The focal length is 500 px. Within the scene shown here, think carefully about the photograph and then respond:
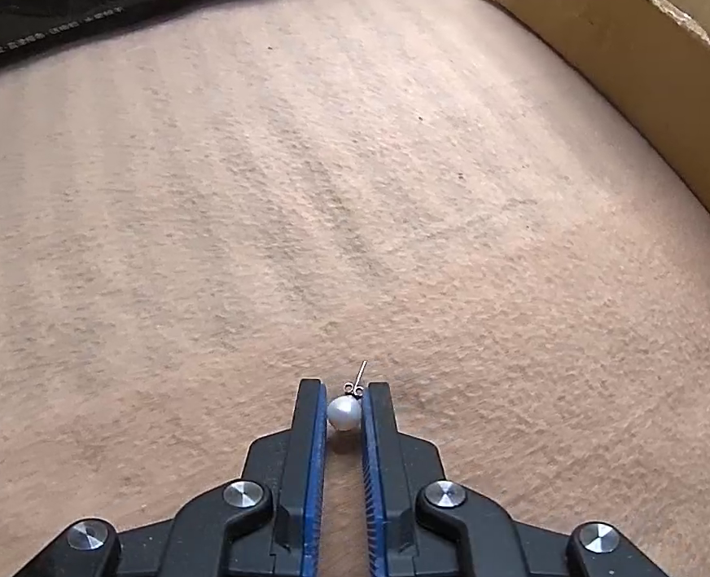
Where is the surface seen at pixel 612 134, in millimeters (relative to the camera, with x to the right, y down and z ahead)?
(113, -66, 191)

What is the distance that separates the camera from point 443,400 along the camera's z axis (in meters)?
0.133

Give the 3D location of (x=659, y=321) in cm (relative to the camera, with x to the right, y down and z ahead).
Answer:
(10.4, 1.2, 14.9)

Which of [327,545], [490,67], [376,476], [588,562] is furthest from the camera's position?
[490,67]

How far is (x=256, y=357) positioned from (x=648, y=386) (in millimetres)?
121

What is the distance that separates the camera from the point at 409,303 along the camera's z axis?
0.477ft

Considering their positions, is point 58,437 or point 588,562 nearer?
point 588,562

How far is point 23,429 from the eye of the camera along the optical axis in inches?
4.58

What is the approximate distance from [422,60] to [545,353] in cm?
13.5

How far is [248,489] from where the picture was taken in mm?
82

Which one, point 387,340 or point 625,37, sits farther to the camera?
point 625,37

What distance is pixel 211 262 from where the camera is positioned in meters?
0.147

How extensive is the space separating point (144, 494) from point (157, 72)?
0.540 feet

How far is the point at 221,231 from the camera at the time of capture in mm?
153

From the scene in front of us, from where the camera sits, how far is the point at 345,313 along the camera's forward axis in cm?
14.3

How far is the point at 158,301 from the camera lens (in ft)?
0.458

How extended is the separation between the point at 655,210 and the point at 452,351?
0.355ft

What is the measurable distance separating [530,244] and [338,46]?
12.0cm

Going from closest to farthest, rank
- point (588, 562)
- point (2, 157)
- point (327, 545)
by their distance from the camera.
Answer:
point (588, 562) < point (327, 545) < point (2, 157)

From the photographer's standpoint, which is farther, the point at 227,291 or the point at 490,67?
the point at 490,67

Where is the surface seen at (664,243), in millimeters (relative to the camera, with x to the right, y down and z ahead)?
(118, -16, 165)

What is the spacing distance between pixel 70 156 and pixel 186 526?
15.0 cm

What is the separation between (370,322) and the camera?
0.142 m
